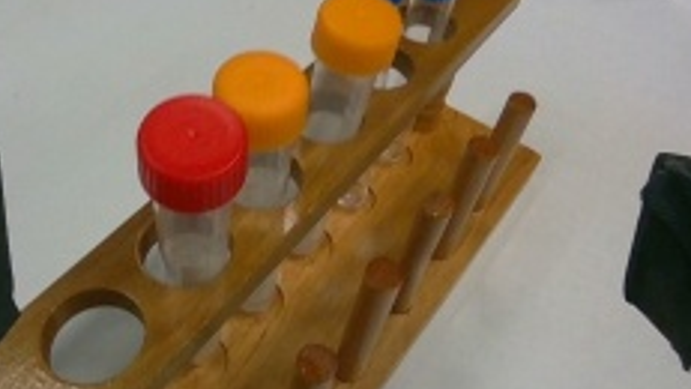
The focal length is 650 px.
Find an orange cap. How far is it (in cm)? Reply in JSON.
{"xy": [258, 79], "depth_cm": 13.9}
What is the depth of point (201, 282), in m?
0.151
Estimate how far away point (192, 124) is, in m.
0.119
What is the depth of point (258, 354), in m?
0.214
